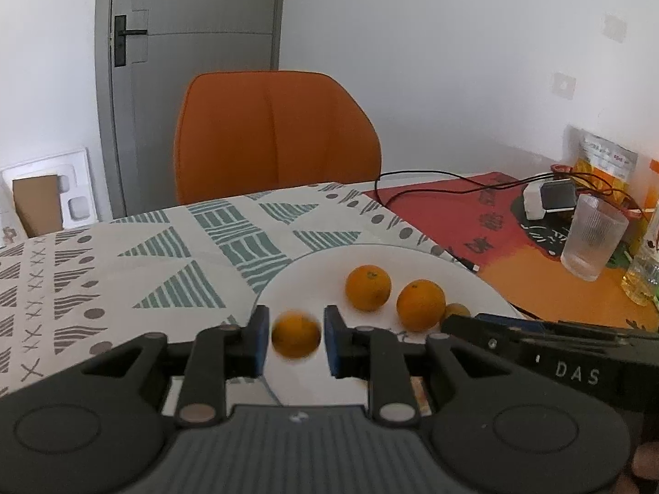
Which way should the patterned cloth located at [23, 312] slide to reach the farther side edge of the photo, right or left?
Answer: right
Suppose the patterned cloth located at [23, 312] and a cup placed at the exact middle of the image trade positions. Which way does the cup travel, left or right?
Answer: left
